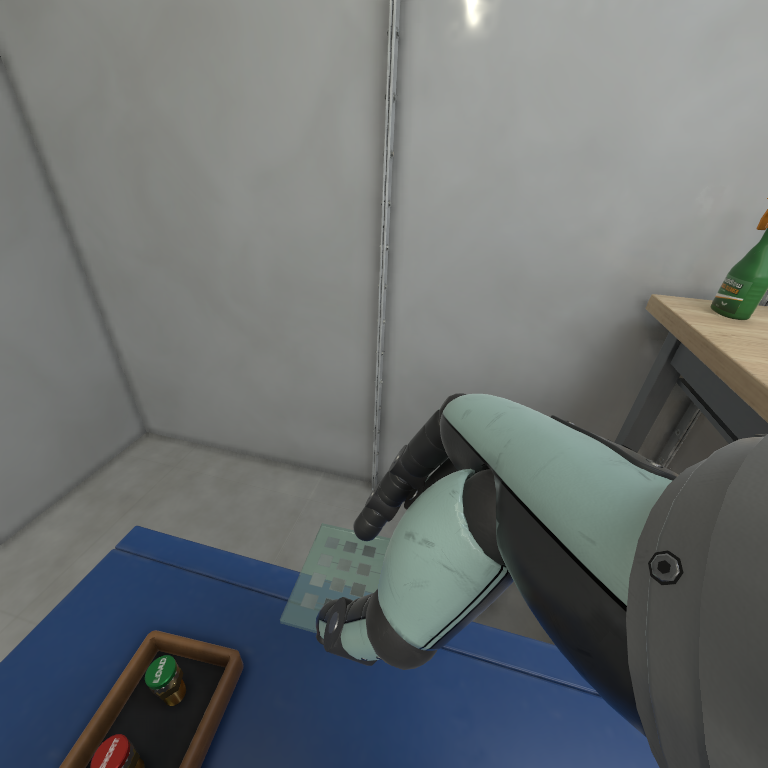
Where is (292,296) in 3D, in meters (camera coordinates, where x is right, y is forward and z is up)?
(-0.286, 1.126, 0.273)

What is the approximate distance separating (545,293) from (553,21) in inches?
20.86

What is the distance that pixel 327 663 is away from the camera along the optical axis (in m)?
0.224

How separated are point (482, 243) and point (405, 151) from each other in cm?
28.5

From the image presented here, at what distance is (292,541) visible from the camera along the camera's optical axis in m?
1.228

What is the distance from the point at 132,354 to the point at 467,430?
1.682 metres

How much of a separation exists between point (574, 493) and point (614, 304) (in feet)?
3.388

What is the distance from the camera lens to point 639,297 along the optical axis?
88.9cm

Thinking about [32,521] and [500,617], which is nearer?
[500,617]

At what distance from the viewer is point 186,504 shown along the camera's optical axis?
4.388 feet

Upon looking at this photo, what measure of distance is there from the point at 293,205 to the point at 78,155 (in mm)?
688

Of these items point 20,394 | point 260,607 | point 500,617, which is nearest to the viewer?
point 260,607

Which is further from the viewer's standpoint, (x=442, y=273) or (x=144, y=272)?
(x=144, y=272)

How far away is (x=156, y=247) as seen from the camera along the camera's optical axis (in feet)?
3.801

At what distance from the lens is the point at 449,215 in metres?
0.902

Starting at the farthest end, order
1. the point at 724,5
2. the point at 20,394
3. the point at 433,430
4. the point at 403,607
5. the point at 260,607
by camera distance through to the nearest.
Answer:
the point at 20,394 > the point at 724,5 > the point at 260,607 > the point at 433,430 > the point at 403,607

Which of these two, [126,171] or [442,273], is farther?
[126,171]

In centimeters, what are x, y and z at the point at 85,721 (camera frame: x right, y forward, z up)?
(-16.3, 19.7, -18.4)

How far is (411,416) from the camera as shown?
1.246 meters

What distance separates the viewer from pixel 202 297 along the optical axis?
3.977 ft

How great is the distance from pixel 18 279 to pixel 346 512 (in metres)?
1.281

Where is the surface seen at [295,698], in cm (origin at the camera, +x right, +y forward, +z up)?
(-5.1, 20.9, -18.3)

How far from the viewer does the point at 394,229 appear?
0.951 m
